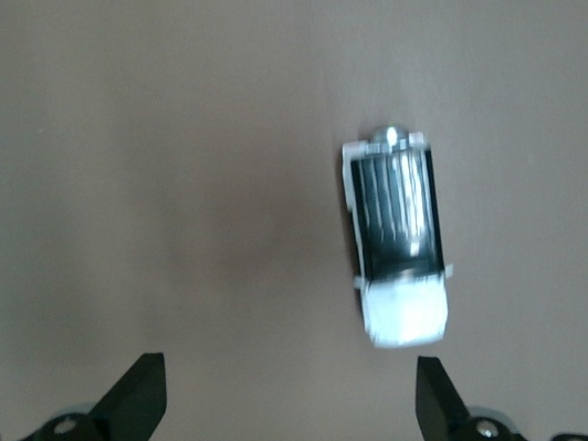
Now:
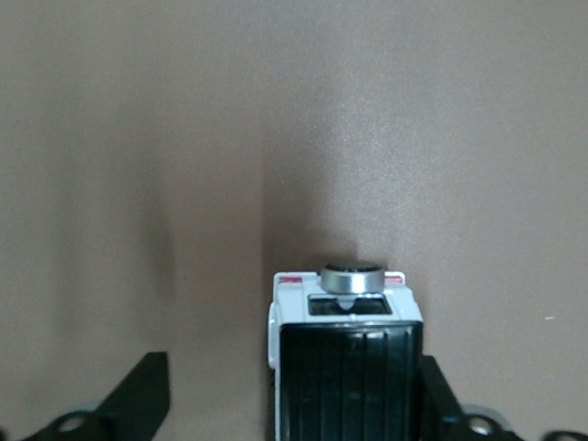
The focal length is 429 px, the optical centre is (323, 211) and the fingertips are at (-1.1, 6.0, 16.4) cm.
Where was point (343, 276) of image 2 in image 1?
[383, 137]
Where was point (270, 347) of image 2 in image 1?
[346, 191]
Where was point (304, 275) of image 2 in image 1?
[360, 142]
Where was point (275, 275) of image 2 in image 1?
[343, 147]
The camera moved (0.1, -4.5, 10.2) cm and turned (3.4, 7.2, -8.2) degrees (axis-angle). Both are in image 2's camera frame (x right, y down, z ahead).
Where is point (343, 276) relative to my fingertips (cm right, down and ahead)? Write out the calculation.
In image 1: (383, 137)
Lens distortion: small
With the camera's turn undone = (383, 137) rotated by (-3.4, -7.2, 8.2) degrees = (337, 169)
Parallax in y = 169 - 276 = -107 px
Pixels from centre = 169 - 211 = -42 px
Depth = (focal length × move down - pixels from centre × move ahead) / parallax = (429 × (-4.5) - (-42) × 10.2) / (-107) = (-1930.5 - (-428.4)) / (-107) = -1502.1 / (-107) = 14.0 cm
Right of the camera = (x - centre x) × depth / focal length = (343 - 323) × 14.0 / 429 = 0.7 cm
Down from the camera = (y - centre y) × depth / focal length = (276 - 211) × 14.0 / 429 = 2.1 cm
From the fingertips = (right, down, depth) - fingertips = (0.7, 2.1, 14.0) - (-1.1, 6.0, 16.4) = (1.8, -3.9, -2.4) cm
Between the fingers? no
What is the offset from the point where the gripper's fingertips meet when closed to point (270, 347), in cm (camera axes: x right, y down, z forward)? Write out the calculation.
In image 1: (346, 191)
Lens distortion: small
With the camera's turn undone = (346, 191) rotated by (-3.4, -7.2, 8.2) degrees = (293, 216)
Parallax in y = 216 - 347 = -131 px
Pixels from centre = 216 - 211 = 5 px
Depth = (focal length × move down - pixels from centre × move ahead) / parallax = (429 × (-4.5) - 5 × 10.2) / (-131) = (-1930.5 - 51) / (-131) = -1981.5 / (-131) = 15.1 cm
Right of the camera = (x - centre x) × depth / focal length = (270 - 323) × 15.1 / 429 = -1.9 cm
Down from the camera = (y - centre y) × depth / focal length = (347 - 211) × 15.1 / 429 = 4.8 cm
From the fingertips = (right, down, depth) - fingertips = (-1.9, 4.8, 15.1) - (-1.1, 6.0, 16.4) = (-0.8, -1.2, -1.3) cm
Between the fingers? maybe
